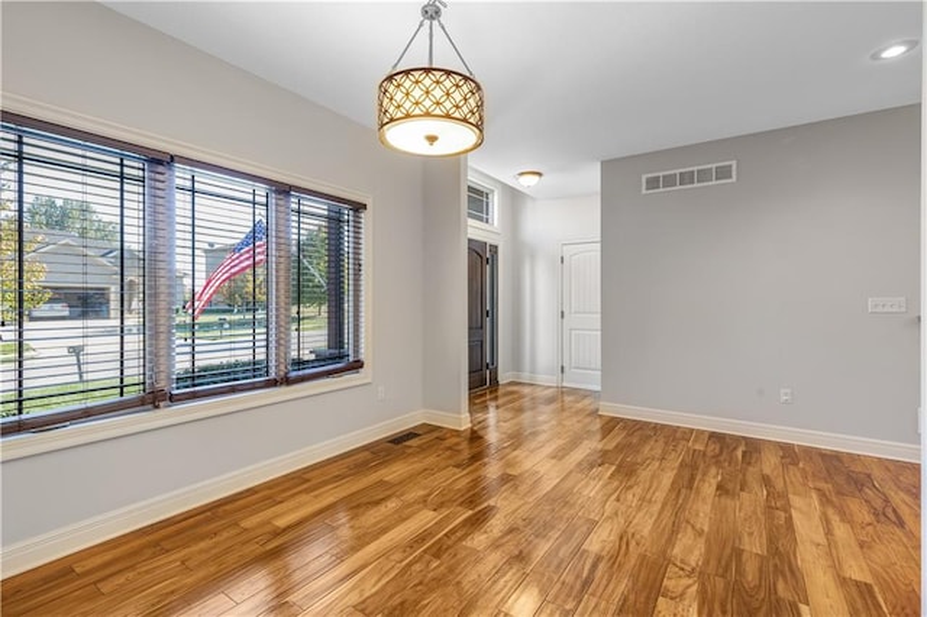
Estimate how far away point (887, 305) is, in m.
3.428
